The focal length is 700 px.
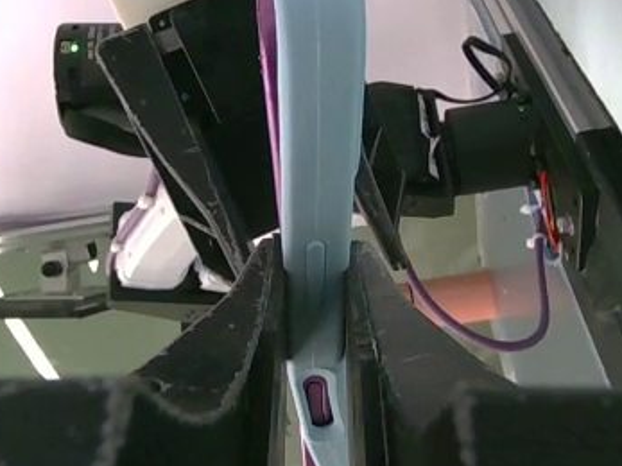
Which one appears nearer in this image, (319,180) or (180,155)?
(319,180)

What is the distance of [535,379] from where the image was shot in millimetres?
697

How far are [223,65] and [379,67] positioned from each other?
0.542 meters

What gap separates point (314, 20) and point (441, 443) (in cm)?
6.4

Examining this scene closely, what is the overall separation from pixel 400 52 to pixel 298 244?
27.44 inches

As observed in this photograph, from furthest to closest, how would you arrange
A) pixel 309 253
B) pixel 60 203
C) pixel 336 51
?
1. pixel 60 203
2. pixel 309 253
3. pixel 336 51

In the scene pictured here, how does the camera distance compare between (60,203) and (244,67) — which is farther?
(60,203)

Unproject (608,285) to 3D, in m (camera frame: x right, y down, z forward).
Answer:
(0.167, 0.029, 0.392)

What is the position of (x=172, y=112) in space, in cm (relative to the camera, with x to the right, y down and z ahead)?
(-4.9, -4.4, 25.0)

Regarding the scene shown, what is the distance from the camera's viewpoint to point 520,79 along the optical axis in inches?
19.09

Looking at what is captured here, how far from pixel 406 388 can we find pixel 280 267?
0.177ft

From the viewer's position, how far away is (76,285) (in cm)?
97.3

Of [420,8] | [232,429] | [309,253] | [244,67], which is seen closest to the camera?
[232,429]

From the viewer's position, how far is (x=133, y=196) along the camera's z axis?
2.971 feet

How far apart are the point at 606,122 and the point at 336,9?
340 millimetres

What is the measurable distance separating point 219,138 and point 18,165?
26.77 inches

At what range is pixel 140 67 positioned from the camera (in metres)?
0.253

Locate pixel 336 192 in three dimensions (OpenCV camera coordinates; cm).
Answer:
(0.4, -0.7, 11.2)

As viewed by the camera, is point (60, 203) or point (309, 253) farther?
point (60, 203)

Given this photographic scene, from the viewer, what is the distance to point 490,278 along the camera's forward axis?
3.087ft

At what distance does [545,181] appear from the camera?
45.5 centimetres

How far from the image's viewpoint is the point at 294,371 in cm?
13.4

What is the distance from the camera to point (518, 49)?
0.506 metres
